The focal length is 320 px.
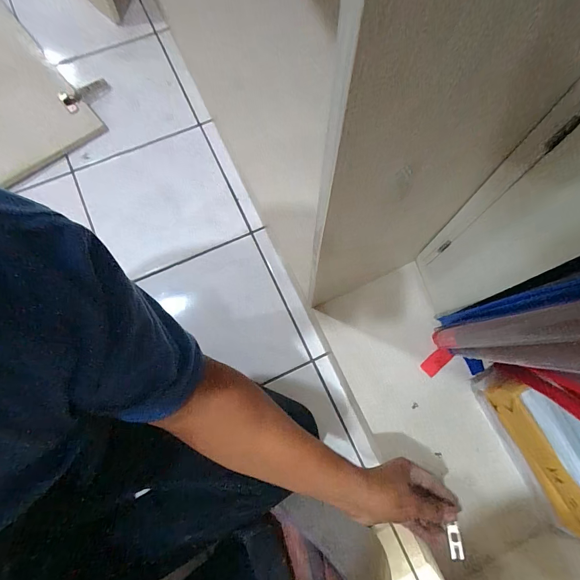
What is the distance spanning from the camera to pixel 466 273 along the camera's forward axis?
16.33 inches

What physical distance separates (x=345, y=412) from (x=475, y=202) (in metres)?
0.389

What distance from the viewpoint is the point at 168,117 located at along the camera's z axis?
0.737 meters

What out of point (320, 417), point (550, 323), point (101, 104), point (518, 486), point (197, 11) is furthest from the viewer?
point (101, 104)

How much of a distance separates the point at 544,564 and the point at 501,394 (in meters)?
0.215

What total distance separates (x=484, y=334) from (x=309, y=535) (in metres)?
0.383

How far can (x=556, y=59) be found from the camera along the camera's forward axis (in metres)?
0.213

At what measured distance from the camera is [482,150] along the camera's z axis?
288mm

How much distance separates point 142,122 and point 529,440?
91.0cm

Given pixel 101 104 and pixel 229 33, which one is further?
pixel 101 104

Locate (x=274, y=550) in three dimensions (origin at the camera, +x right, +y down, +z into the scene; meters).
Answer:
(-0.023, 0.387, 0.453)

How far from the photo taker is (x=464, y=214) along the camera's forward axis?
37.4 centimetres

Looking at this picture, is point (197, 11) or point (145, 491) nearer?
point (145, 491)

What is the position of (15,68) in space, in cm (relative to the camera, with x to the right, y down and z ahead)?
(-60.6, -48.6, 76.4)

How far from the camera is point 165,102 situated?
2.433 feet

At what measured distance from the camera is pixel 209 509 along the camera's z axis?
1.500 feet

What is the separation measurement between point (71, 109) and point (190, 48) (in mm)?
317

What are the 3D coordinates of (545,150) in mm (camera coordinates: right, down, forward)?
(212, -115, 263)

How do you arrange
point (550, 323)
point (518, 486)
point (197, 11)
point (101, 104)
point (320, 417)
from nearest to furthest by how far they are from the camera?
1. point (550, 323)
2. point (518, 486)
3. point (320, 417)
4. point (197, 11)
5. point (101, 104)

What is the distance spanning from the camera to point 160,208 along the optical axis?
678 mm

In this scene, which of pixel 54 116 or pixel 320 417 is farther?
pixel 54 116

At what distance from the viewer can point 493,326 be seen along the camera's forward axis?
1.230ft

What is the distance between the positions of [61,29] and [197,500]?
1.017 metres
